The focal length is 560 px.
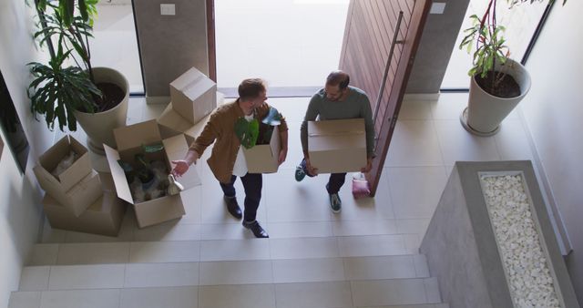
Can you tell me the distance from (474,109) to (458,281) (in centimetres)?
197

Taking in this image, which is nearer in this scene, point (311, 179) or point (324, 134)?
point (324, 134)

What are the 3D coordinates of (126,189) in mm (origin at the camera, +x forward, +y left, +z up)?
(3779, 1117, -243)

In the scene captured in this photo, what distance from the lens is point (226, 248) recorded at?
390 cm

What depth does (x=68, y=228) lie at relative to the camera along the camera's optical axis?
13.0 feet

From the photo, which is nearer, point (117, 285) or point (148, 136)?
point (117, 285)

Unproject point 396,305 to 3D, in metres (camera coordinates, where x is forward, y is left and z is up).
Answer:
(3.42, -0.64, -0.93)

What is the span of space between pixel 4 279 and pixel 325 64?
3.45 m

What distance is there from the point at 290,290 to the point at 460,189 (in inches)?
46.8

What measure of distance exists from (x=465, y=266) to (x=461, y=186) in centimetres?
45

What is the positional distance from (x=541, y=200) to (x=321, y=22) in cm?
343

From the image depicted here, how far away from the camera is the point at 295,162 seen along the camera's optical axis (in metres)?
4.59

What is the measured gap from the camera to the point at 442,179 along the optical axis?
15.1ft

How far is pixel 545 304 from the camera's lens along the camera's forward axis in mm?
2953

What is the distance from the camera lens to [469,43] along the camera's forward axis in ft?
14.6

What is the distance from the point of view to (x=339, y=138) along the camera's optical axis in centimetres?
362

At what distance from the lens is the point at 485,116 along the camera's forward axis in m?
4.77

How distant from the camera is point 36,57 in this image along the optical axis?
4.08m

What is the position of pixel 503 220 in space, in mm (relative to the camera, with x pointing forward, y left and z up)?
(3186, -1206, -376)

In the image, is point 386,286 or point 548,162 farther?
point 548,162

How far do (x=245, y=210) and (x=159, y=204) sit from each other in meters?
0.60
